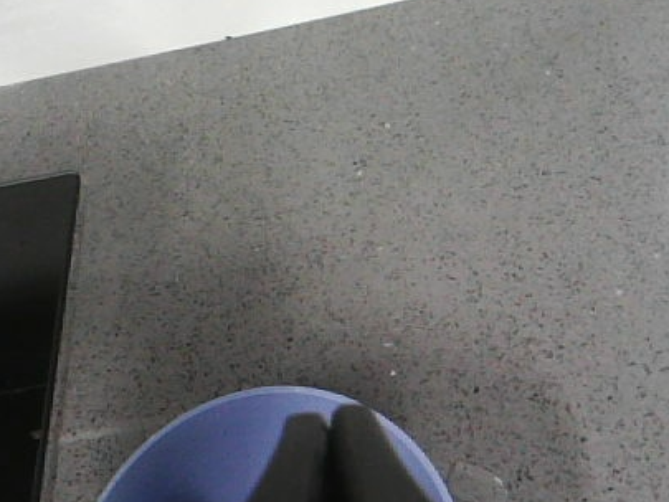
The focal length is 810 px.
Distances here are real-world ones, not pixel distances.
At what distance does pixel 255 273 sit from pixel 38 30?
253mm

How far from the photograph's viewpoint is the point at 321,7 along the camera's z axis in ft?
1.88

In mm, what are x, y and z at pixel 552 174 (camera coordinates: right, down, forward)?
(122, -43, 454)

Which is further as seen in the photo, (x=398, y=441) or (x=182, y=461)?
(x=182, y=461)

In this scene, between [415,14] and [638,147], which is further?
[415,14]

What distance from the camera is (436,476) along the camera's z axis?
297 mm

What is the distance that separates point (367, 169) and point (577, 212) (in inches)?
4.85

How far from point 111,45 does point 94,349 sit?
242 mm

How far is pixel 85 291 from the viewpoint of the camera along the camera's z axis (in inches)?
18.52

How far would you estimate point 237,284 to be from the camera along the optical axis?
45.2 cm

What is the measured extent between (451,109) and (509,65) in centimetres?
4.9

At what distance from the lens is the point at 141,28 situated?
0.57 m

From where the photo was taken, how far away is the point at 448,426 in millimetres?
382

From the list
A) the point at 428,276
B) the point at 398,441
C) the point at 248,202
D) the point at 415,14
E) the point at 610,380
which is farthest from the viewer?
the point at 415,14

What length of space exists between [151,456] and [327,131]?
24.8cm

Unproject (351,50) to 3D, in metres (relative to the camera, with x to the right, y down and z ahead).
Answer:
(0.011, -0.134, 0.540)

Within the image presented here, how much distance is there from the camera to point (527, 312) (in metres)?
0.41

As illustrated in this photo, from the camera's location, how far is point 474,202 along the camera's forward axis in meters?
0.45

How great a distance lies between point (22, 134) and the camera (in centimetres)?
55.5

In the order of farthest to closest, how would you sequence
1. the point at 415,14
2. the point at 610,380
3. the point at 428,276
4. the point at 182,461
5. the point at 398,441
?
the point at 415,14 > the point at 428,276 > the point at 610,380 > the point at 182,461 > the point at 398,441

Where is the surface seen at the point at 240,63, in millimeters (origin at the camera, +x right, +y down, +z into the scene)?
(-64, -128, 553)

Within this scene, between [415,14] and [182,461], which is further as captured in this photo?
[415,14]

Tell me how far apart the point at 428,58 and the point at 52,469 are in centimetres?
33.0
